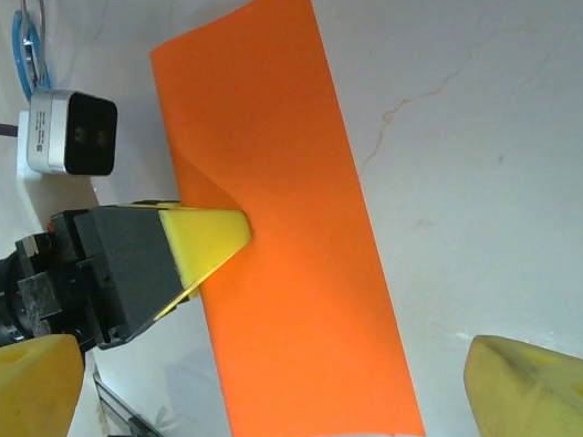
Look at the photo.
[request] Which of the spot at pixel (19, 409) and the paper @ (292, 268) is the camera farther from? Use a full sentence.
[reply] Depth comparison of the spot at pixel (19, 409) and the paper @ (292, 268): the farther is the paper @ (292, 268).
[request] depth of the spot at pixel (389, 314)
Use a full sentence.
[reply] Along the camera's viewing axis, the spot at pixel (389, 314) is 0.181 m out.
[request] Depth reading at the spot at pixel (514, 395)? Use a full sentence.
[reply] Relative to the camera, the spot at pixel (514, 395) sits at a depth of 0.080 m.
